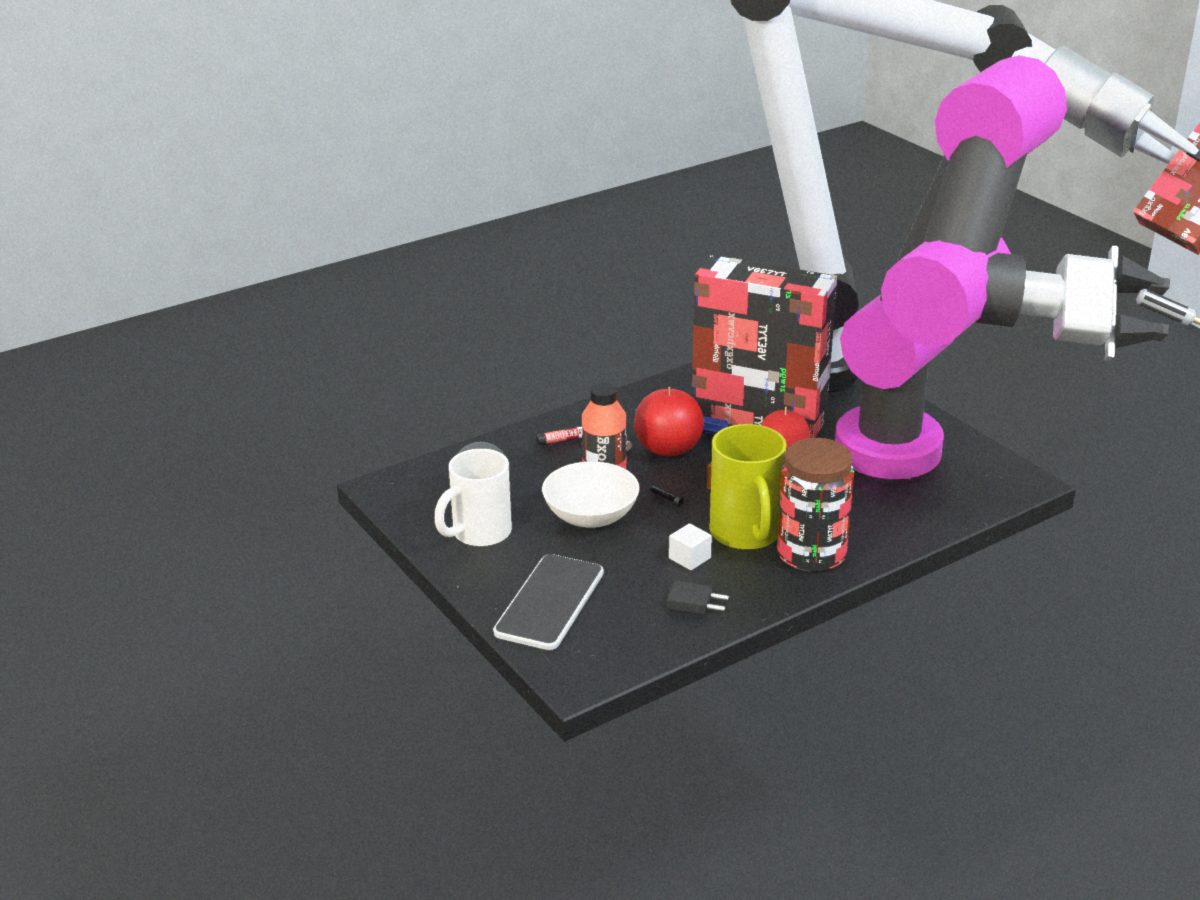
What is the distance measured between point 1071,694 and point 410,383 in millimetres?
1585

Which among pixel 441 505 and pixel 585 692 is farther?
pixel 441 505

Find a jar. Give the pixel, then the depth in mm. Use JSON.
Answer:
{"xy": [815, 504], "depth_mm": 1664}

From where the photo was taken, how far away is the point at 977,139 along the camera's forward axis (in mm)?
1602

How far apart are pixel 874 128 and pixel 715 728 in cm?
271.3

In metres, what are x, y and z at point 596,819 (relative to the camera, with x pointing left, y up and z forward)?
(0.005, -0.554, 2.372)

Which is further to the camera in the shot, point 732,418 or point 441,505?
point 732,418

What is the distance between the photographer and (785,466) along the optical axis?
1.679 m

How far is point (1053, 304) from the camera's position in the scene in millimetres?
1602

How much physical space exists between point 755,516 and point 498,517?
0.283 m

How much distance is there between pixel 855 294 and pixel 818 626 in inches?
36.71

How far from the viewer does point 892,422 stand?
72.97 inches

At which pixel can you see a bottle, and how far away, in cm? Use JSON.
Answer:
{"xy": [604, 427], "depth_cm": 182.2}

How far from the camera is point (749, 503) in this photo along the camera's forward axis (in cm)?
172.1

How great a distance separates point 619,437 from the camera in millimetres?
1837

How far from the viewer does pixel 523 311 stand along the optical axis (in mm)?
3775

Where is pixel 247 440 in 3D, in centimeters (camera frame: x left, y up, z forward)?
(73.4, 2.0, 329.5)

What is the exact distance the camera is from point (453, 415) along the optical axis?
11.061 ft

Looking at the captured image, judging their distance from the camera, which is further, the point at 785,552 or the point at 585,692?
the point at 785,552
